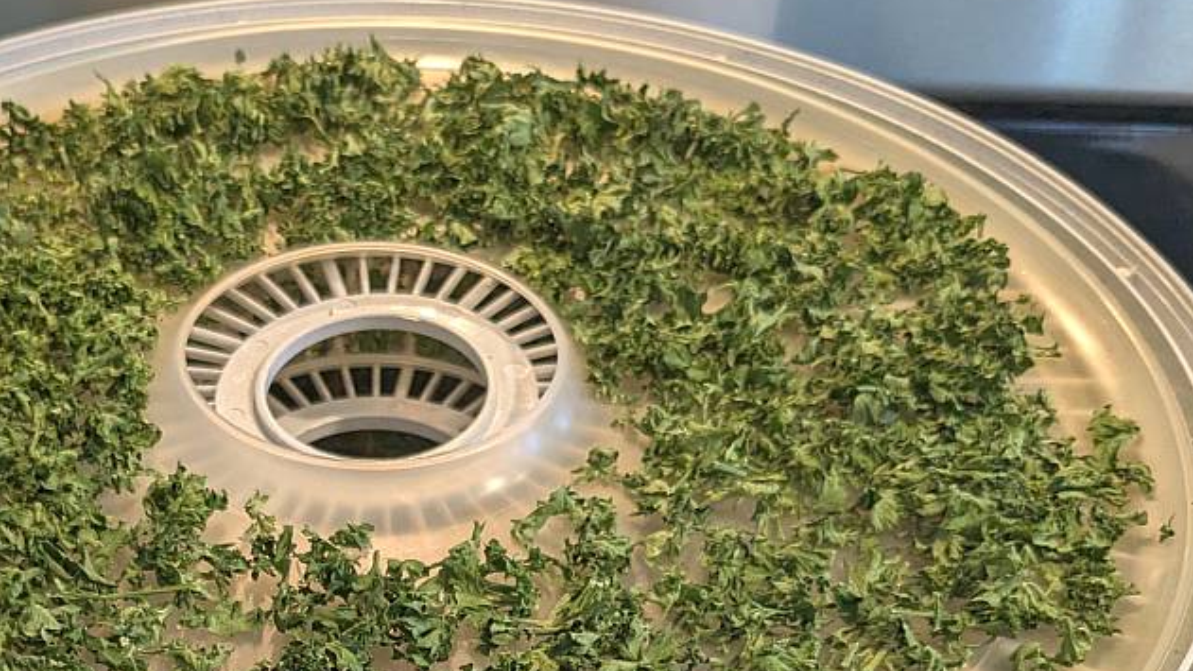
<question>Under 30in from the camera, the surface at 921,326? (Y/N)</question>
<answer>Y.</answer>
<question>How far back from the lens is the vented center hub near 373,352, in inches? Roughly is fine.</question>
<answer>22</answer>
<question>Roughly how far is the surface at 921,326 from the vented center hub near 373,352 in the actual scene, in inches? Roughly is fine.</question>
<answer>5</answer>
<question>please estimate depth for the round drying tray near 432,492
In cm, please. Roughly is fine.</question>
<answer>50</answer>
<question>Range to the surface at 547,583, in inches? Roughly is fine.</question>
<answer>19</answer>
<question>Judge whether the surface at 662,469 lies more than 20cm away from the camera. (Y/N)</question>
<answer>Y.</answer>
